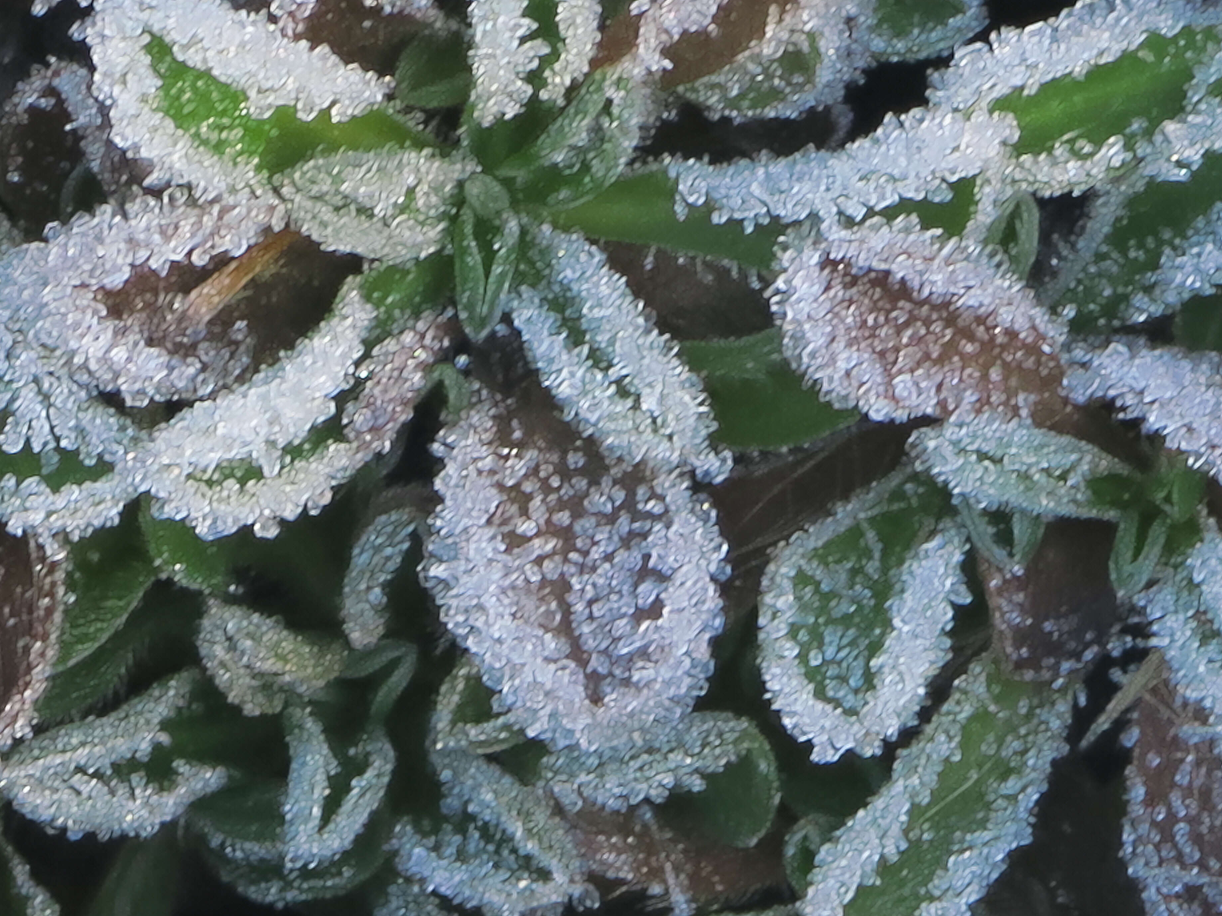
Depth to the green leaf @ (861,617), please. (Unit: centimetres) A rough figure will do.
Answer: 13 centimetres.
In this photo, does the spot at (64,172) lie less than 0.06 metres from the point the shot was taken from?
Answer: Nope.
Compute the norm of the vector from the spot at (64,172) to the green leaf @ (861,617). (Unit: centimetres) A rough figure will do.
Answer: 4 centimetres.
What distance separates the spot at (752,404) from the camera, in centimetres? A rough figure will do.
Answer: 13 centimetres.
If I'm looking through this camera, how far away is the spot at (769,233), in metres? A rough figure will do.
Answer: 0.13 metres.
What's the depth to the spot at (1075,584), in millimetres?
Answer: 136 millimetres.
